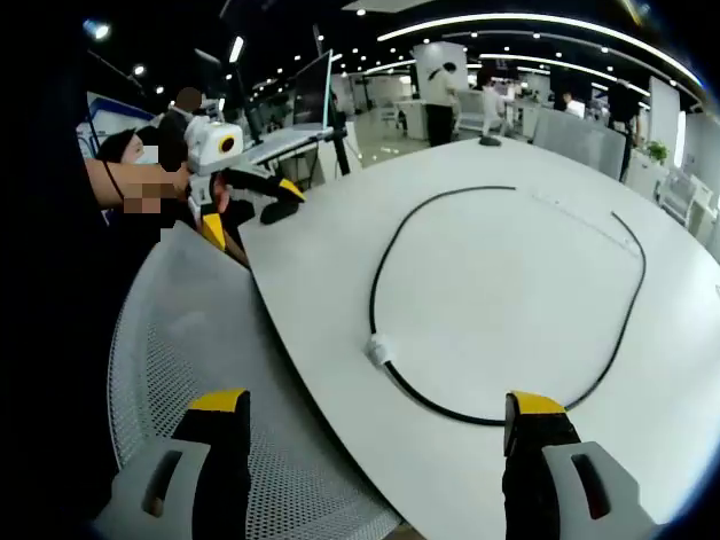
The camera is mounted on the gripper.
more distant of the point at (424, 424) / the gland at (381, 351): gland at (381, 351)
